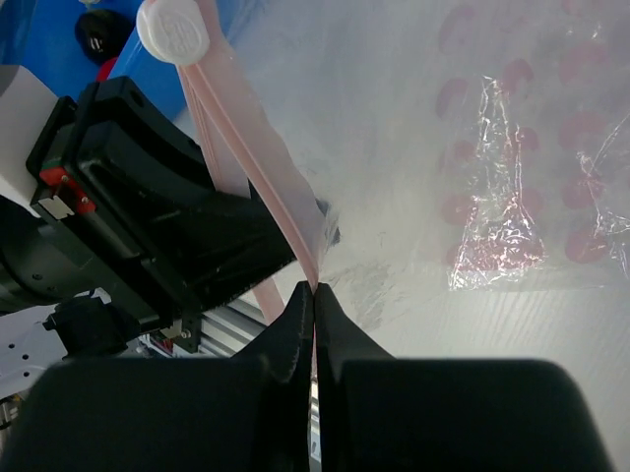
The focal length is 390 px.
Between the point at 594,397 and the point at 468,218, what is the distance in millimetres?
171

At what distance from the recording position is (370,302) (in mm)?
385

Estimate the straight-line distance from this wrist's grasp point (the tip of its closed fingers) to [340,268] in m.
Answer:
0.245

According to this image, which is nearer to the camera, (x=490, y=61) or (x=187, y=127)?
(x=490, y=61)

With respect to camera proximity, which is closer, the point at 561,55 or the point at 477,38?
the point at 561,55

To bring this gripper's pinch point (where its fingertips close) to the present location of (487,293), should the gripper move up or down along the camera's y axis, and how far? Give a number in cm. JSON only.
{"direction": "down", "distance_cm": 2.5}

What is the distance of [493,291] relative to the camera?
32.0 cm

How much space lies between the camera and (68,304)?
0.469m

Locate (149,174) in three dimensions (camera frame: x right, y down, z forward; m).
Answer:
(-0.064, -0.025, 0.145)

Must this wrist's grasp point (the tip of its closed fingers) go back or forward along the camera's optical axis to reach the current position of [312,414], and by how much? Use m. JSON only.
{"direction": "back", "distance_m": 0.066}

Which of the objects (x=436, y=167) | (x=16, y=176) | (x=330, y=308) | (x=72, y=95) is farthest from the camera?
(x=72, y=95)

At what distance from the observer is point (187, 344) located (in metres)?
0.554

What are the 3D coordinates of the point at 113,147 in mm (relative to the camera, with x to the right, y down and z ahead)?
(-73, -33, 136)

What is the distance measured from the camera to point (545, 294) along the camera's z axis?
0.300 meters

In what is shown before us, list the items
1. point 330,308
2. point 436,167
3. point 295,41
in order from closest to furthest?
point 330,308, point 436,167, point 295,41

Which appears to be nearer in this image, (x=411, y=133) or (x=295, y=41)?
(x=411, y=133)

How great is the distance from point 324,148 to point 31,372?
398 millimetres

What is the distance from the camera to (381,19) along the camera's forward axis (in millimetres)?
315

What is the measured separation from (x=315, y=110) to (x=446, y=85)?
0.122 metres

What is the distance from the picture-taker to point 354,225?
1.226 feet

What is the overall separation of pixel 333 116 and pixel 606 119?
210mm

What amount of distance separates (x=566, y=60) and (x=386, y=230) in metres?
0.184

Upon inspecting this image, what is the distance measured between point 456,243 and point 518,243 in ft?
0.156

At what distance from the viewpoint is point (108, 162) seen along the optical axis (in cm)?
13.1

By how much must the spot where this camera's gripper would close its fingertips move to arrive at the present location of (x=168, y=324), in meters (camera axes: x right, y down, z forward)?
(-0.070, 0.021, 0.034)

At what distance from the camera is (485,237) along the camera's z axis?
0.313 m

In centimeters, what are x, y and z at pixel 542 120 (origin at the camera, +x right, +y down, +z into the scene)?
(16.1, -8.6, 27.4)
